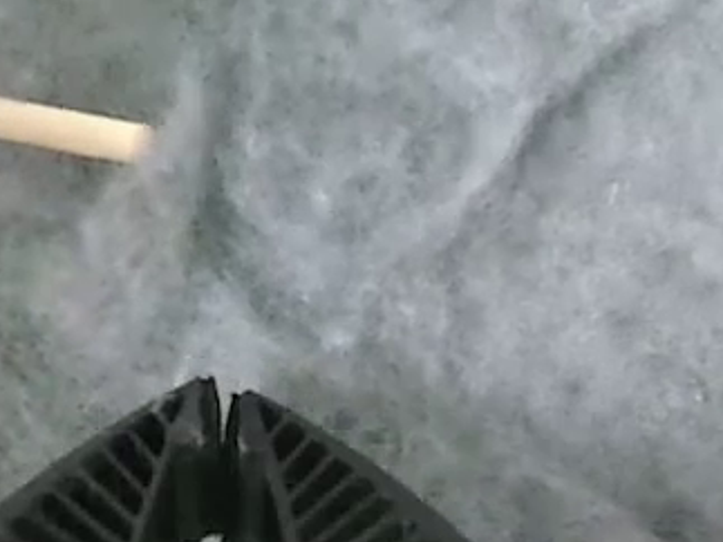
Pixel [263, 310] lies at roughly 13.9 cm from the camera.
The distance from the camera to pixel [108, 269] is 14.0 cm.
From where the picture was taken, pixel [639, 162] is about 14.3 cm away.
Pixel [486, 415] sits 13.7 cm from the camera.
